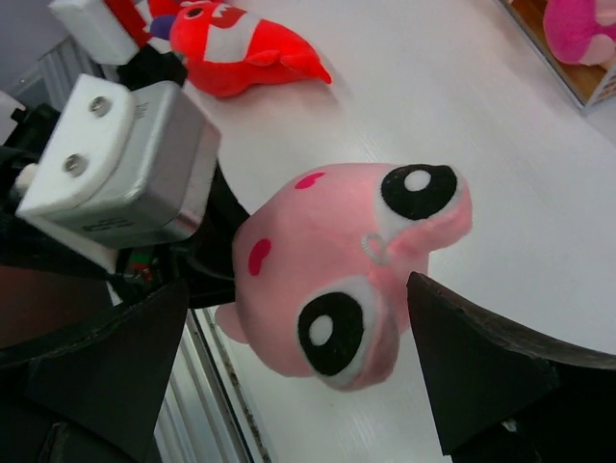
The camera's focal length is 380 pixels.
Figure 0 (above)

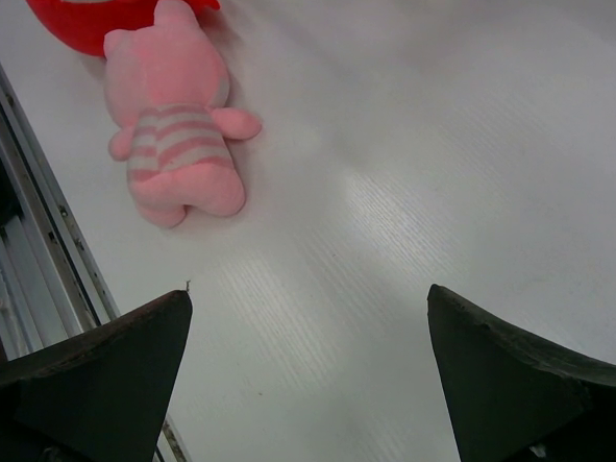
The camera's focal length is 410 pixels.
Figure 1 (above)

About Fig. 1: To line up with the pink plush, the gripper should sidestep left.
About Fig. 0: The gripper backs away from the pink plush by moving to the left.
